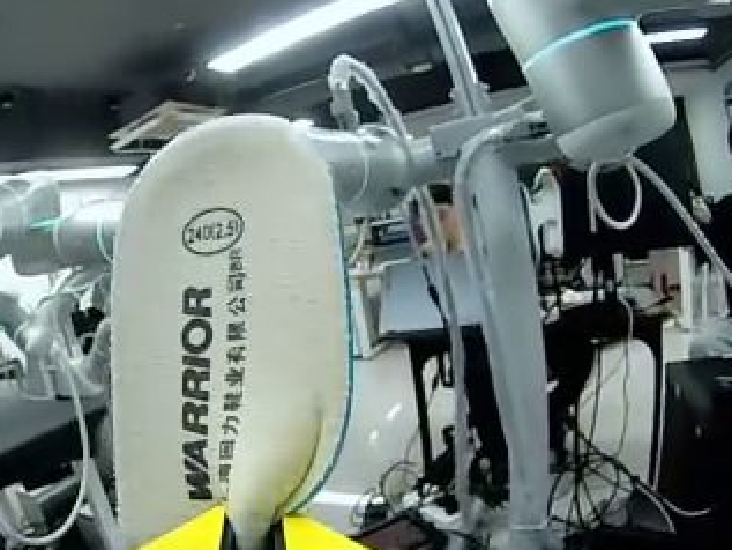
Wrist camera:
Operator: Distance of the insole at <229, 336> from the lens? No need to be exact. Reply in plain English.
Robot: The camera is separated from the insole at <229, 336> by 13 cm.
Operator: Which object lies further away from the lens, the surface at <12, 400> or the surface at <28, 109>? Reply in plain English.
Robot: Of the surface at <12, 400> and the surface at <28, 109>, the one with the larger depth is the surface at <28, 109>.
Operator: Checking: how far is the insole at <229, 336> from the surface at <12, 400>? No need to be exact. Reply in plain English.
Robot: The insole at <229, 336> and the surface at <12, 400> sit about 200 cm from each other.
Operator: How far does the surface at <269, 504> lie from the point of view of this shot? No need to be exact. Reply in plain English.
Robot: The distance from the camera to the surface at <269, 504> is 11 cm.
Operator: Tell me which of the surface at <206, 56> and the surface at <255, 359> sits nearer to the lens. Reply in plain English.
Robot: Of the surface at <206, 56> and the surface at <255, 359>, the lower depth value goes to the surface at <255, 359>.
